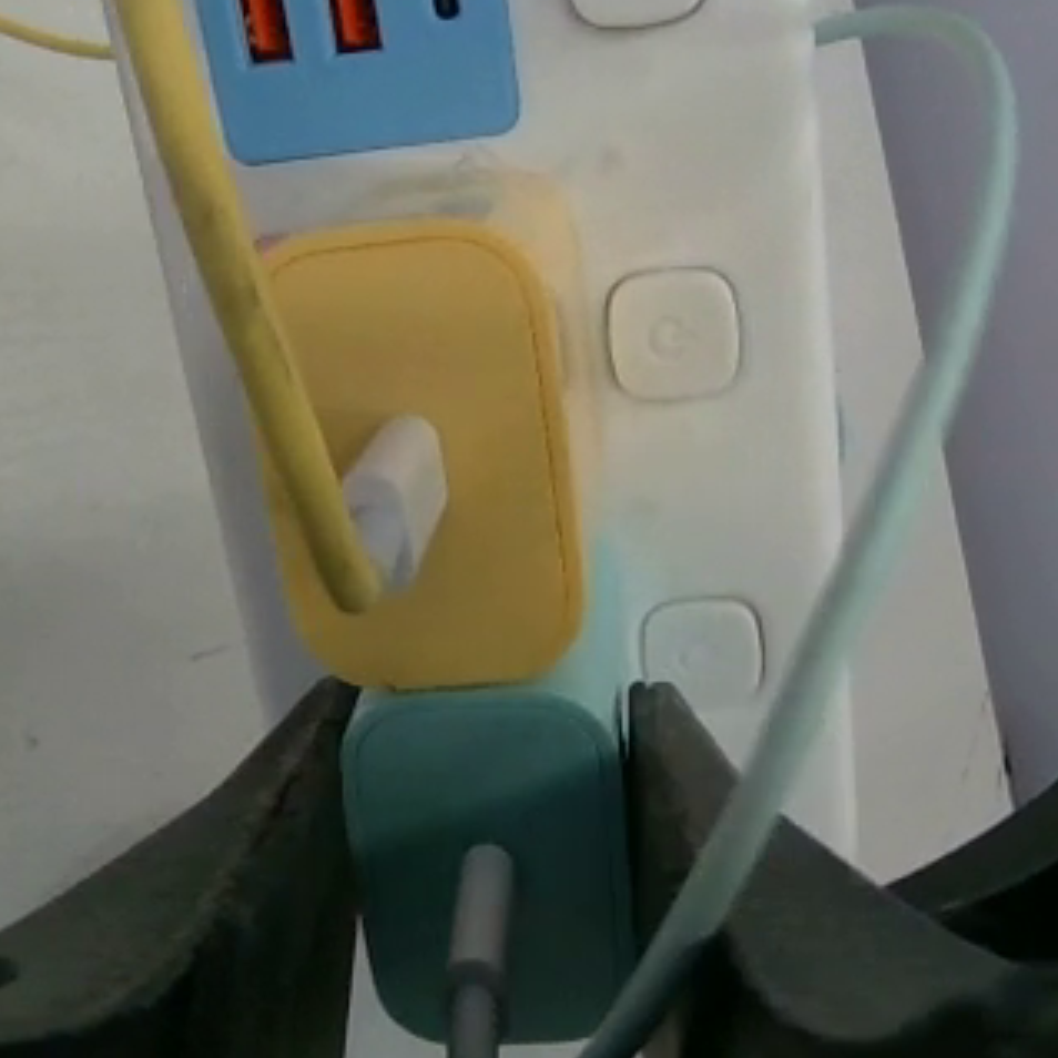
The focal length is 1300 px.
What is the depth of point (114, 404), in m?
0.307
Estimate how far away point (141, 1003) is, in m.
0.068
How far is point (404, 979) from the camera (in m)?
0.126
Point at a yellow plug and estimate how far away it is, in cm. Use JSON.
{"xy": [440, 314], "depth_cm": 11.0}
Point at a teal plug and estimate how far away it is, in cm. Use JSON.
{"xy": [447, 770], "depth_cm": 12.1}
